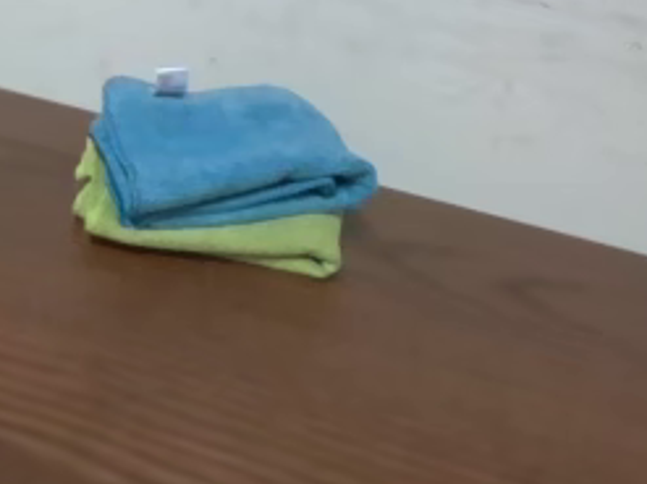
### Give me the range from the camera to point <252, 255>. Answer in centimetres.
about 48.5 cm

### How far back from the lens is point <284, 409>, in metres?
about 0.382 m

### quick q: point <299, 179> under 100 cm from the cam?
yep

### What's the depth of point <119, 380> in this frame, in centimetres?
about 37.4 cm

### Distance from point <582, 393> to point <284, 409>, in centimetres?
about 16.4 cm

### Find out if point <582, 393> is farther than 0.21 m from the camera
yep

